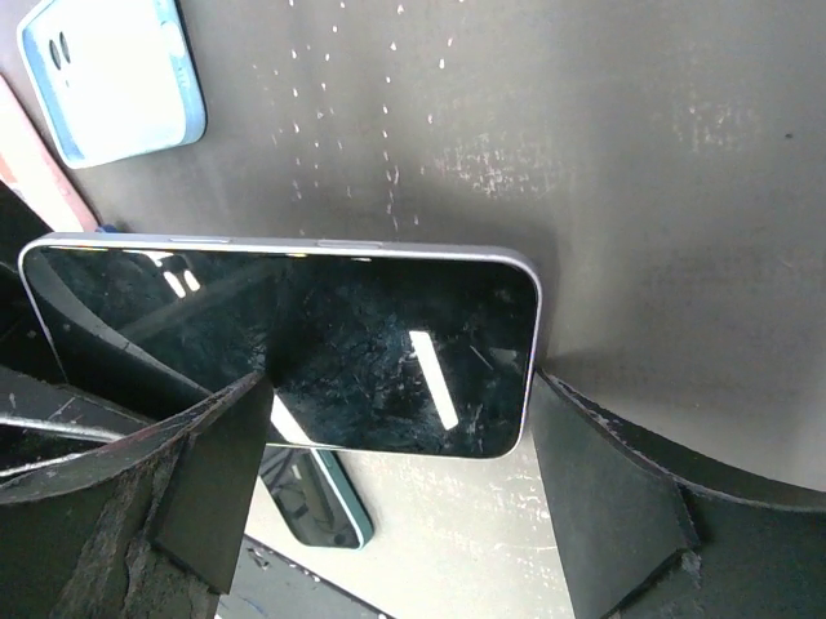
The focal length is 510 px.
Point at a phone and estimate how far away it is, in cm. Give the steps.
Location: (389, 347)
Edge pixels: (47, 333), (533, 354)
Span in the image = √((533 - 47)² + (354 - 333)²) = 486 px
Actual span ≈ 14.2 cm
Distance from the camera = focal length · actual span / span in the image = 510 · 14.2 / 486 = 14.9 cm
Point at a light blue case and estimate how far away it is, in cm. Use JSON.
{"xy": [110, 70], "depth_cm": 24.5}
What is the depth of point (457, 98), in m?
0.136
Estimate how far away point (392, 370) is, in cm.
14.2
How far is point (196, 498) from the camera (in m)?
0.097
